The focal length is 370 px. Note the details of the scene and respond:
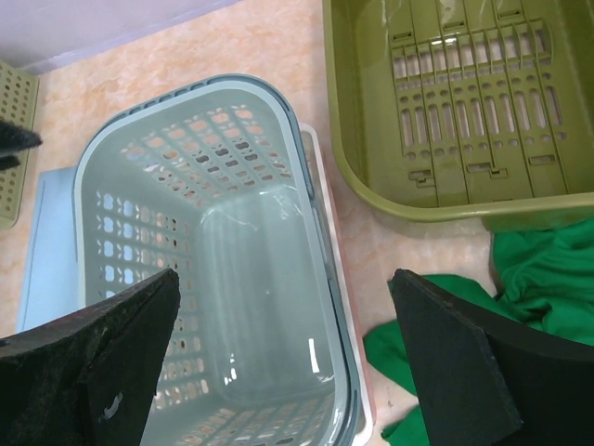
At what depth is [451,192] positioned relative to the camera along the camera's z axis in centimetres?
40.9

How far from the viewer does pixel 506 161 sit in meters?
0.401

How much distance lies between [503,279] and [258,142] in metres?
0.284

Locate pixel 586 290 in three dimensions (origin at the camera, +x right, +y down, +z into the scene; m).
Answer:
(0.289, 0.064, 0.359)

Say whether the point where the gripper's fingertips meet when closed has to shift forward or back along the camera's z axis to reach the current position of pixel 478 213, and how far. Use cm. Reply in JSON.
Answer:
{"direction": "forward", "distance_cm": 10.7}

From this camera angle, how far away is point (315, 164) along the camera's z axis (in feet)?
1.189

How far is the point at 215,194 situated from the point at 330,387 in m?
0.247

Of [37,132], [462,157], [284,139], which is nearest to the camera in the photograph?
[284,139]

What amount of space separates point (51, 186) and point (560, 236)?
0.617m

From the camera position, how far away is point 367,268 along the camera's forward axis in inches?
17.03

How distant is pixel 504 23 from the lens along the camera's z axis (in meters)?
0.439

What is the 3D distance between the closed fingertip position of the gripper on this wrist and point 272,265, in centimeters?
27.1

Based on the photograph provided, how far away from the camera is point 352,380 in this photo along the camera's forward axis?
21.0 cm

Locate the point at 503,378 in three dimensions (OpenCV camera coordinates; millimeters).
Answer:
(42, 31, 74)

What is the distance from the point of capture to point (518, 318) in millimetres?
358

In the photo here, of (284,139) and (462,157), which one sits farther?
(462,157)

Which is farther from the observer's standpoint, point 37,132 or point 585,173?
point 37,132

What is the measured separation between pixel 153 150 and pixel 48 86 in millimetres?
489

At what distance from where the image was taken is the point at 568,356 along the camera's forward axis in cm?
6.2

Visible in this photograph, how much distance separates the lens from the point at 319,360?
0.379 meters

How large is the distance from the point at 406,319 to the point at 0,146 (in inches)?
15.97

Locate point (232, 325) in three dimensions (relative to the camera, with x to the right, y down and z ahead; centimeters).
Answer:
(-7.3, 11.3, 41.3)

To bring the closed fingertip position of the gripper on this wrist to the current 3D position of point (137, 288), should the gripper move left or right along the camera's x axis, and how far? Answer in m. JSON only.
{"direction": "left", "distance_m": 0.047}

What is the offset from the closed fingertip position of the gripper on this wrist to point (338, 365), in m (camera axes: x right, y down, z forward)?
(0.028, 0.061, 0.064)

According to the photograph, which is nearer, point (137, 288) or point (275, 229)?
point (137, 288)

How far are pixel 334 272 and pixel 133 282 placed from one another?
19.6 centimetres

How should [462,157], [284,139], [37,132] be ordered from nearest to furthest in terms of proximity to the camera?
1. [284,139]
2. [462,157]
3. [37,132]
